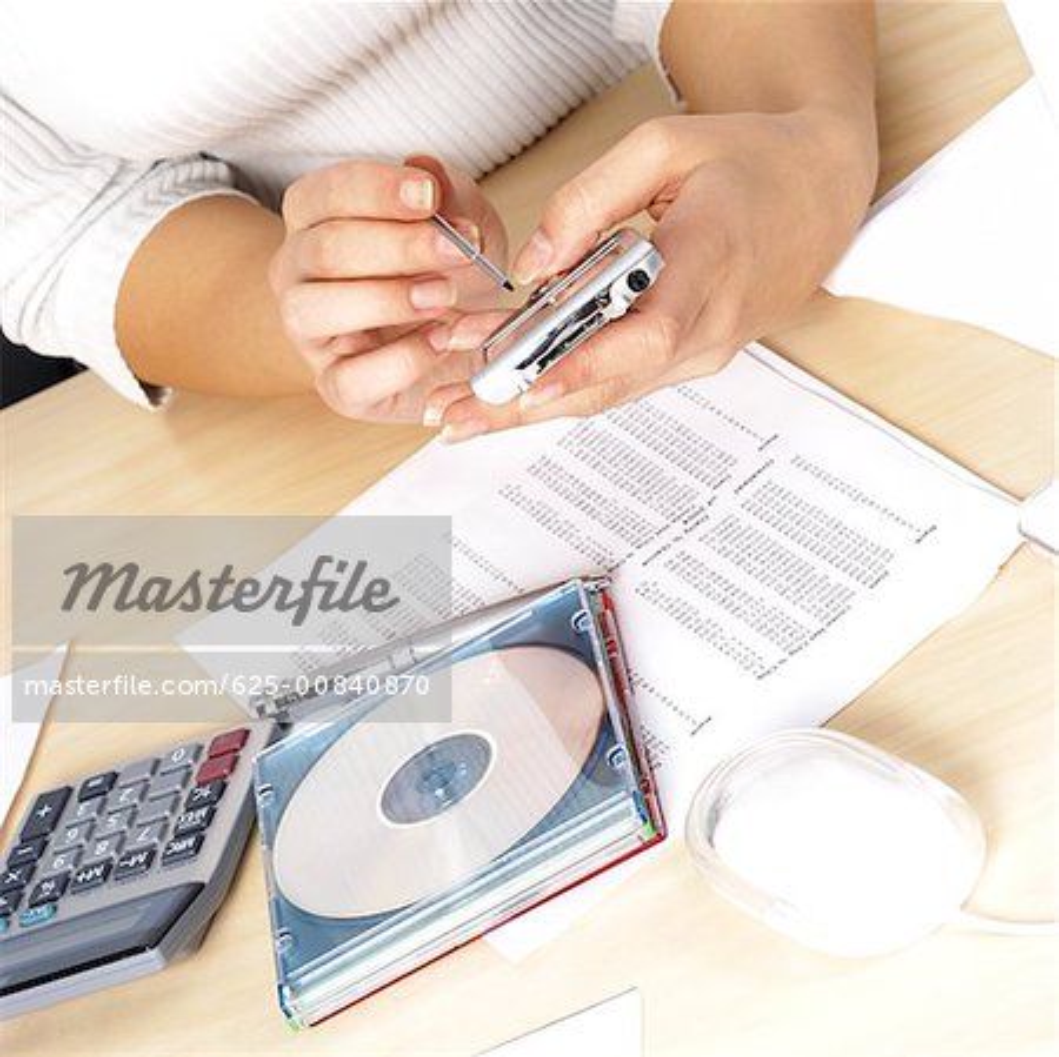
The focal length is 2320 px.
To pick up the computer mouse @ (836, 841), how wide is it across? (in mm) 63 millimetres.
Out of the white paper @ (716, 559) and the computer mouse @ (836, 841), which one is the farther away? The white paper.
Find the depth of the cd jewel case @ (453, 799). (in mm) 771 millimetres.
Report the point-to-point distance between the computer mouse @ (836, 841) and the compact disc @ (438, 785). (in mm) 148 millimetres.
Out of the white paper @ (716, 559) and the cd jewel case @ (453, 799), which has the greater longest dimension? The white paper.
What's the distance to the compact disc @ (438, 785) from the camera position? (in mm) 775 millimetres.
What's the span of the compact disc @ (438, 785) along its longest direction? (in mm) 127 millimetres.
